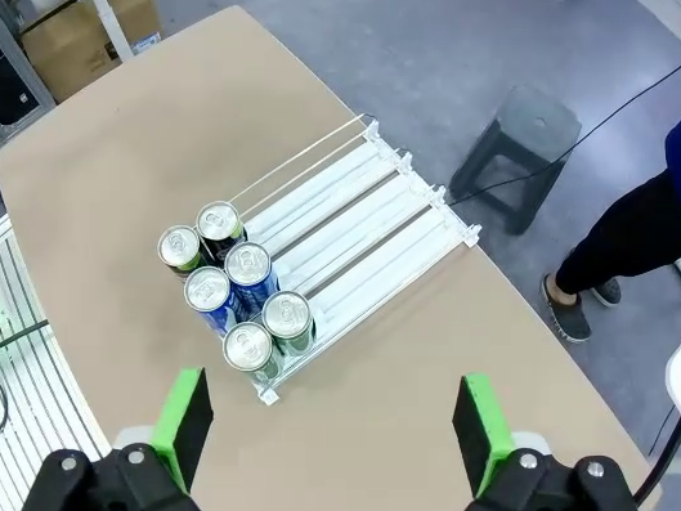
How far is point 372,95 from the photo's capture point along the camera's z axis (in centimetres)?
186.7

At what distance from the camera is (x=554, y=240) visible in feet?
5.503

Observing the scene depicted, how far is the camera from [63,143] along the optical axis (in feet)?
2.380

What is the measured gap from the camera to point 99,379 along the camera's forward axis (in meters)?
0.583

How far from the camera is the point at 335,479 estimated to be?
21.50 inches

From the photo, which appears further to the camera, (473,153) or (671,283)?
(671,283)

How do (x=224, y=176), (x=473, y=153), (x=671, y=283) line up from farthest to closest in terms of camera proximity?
(x=671, y=283) > (x=473, y=153) > (x=224, y=176)

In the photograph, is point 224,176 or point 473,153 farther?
point 473,153

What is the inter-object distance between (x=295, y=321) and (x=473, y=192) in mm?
1352

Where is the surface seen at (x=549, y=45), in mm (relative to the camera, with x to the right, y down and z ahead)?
(1076, -1070, 2043)

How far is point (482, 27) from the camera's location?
2.054m

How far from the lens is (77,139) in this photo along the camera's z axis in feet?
2.388

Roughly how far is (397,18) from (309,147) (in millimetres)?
1673

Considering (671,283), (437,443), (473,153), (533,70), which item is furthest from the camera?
(533,70)

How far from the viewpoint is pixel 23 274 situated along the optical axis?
2.501 feet

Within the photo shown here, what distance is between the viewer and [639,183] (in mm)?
1780

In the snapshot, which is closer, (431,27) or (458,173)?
(458,173)

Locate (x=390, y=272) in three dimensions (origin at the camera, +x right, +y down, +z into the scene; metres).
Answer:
(0.070, 0.023, 0.644)

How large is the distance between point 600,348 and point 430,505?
4.338 ft

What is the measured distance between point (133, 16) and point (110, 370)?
1653 millimetres

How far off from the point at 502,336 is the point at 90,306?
0.601 metres

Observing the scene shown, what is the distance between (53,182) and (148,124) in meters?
0.200

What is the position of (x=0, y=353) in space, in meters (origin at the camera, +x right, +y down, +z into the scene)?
(-0.654, 0.191, 0.710)
